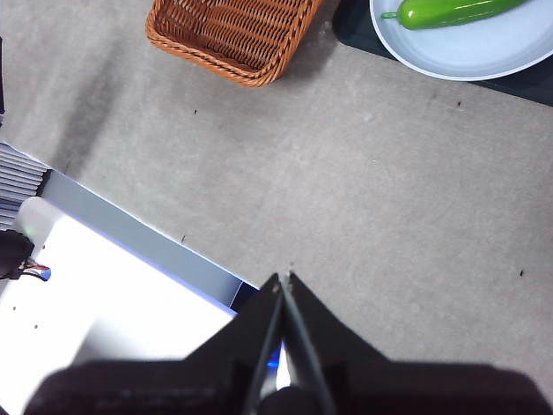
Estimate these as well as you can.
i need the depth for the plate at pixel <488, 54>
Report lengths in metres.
About 0.371 metres
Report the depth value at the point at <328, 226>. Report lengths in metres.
About 0.408 metres
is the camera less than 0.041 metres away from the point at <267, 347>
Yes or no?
No
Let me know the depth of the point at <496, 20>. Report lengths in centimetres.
About 37.4 centimetres
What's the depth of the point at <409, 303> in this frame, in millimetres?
About 366 millimetres
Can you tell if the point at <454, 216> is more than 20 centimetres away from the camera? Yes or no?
Yes
